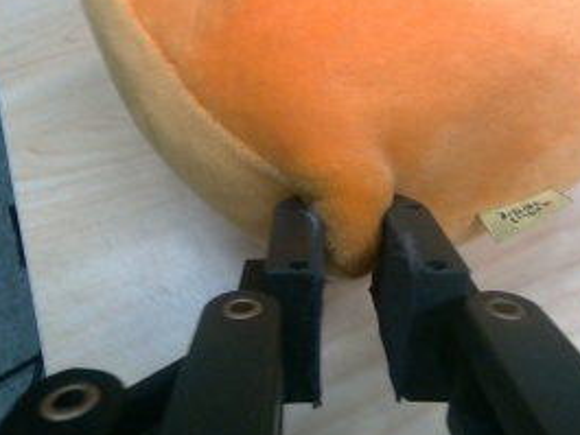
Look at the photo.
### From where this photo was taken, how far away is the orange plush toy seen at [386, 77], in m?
Roughly 0.125 meters from the viewpoint.

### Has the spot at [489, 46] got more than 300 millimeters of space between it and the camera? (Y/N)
N

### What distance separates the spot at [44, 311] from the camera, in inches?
About 6.2 inches from the camera.

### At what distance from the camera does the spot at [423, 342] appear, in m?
Roughly 0.078 meters from the viewpoint.

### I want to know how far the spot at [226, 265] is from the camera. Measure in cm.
The camera is 15.5 centimeters from the spot at [226, 265].

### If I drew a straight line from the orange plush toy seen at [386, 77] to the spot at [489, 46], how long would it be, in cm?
2.9 centimeters

